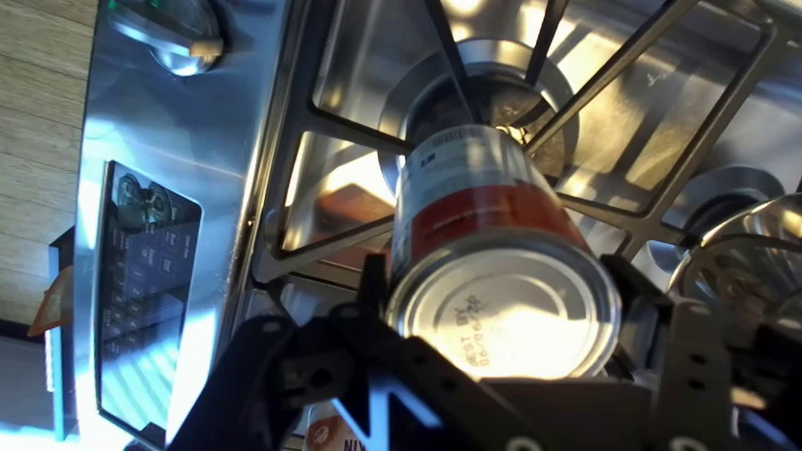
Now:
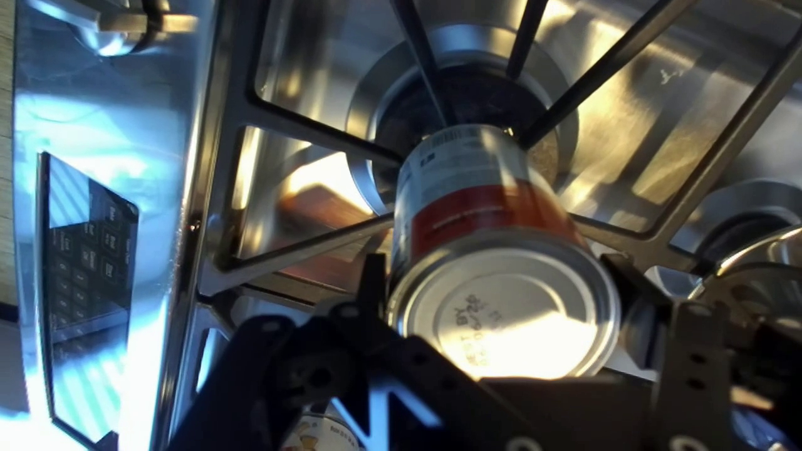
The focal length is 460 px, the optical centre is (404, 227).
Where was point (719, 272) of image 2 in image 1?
[703, 243]
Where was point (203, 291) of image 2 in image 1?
[259, 278]
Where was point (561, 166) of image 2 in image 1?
[567, 159]
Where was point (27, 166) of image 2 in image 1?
[93, 174]
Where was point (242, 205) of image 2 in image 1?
[288, 203]
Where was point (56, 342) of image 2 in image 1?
[109, 337]
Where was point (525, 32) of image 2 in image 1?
[541, 47]
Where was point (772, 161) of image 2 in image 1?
[743, 149]
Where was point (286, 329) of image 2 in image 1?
on the gripper
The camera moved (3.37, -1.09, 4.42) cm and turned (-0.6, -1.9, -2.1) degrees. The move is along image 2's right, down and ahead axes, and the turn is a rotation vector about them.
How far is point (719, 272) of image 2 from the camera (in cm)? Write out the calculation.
In image 1: (703, 243)
Lens distortion: small
Without the rotation = (703, 243) rotated by (0.6, 1.9, 2.1) degrees = (724, 250)
Parallax in y = 250 - 272 = -22 px
Pixels from centre = 250 - 227 = 23 px
Depth = (focal length * move down - pixels from centre * move ahead) / parallax = (460 * (-1.09) - 23 * 4.42) / (-22) = (-501.4 - 101.66) / (-22) = -603.06 / (-22) = 27.4 cm
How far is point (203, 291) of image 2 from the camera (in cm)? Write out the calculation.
In image 1: (259, 278)
Lens distortion: small
Without the rotation = (259, 278) rotated by (0.6, 1.9, 2.1) degrees = (274, 268)
Parallax in x = 274 - 203 = 71 px
Pixels from centre = 274 - 404 = -130 px
Depth = (focal length * move right - pixels from centre * move ahead) / parallax = (460 * 3.37 - (-130) * 4.42) / 71 = (1550.2 - (-574.6)) / 71 = 2124.8 / 71 = 29.9 cm
